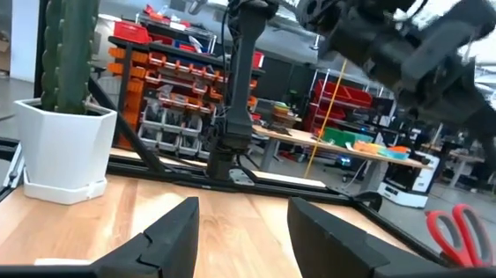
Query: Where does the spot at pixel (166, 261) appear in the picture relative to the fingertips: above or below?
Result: Below
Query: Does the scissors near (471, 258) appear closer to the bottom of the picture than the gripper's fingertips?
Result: Yes
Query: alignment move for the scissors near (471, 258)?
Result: 271 millimeters right and 155 millimeters down
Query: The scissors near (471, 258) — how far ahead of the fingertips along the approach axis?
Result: Approx. 157 millimeters
